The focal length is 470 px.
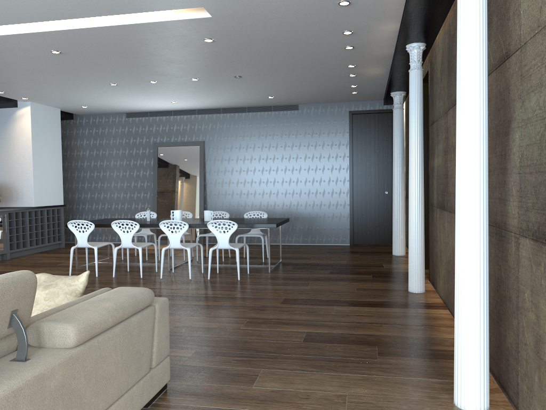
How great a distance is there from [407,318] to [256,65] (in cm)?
408

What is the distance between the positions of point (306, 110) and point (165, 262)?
4.40 m

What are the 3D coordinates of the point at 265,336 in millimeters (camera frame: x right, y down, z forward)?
(-62, 1124, 4045)

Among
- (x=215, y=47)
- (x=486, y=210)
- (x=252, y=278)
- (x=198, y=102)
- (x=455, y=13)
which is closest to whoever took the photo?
(x=486, y=210)

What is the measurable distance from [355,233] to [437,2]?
6.31 meters

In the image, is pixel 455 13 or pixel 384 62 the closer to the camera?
pixel 455 13

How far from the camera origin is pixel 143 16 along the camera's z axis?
491 centimetres

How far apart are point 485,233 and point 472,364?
0.74m

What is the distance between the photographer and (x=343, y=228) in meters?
10.0

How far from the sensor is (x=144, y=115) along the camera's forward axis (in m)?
10.9

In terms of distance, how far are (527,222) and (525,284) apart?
0.33m

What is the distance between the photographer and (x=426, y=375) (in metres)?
3.18

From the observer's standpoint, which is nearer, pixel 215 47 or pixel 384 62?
pixel 215 47

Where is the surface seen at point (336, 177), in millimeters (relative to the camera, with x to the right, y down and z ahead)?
(1345, -580, 9979)

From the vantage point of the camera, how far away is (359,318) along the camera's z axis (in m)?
4.53

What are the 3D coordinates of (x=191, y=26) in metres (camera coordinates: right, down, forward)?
(-0.87, -1.90, 5.05)

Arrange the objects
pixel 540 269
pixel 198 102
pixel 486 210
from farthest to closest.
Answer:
pixel 198 102 > pixel 486 210 > pixel 540 269

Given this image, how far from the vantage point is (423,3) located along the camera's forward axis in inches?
167

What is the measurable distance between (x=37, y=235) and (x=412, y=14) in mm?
8327

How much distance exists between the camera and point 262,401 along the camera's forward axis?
2837mm

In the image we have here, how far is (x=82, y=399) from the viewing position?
210cm

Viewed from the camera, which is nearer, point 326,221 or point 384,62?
point 384,62

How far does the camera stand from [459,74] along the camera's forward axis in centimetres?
266
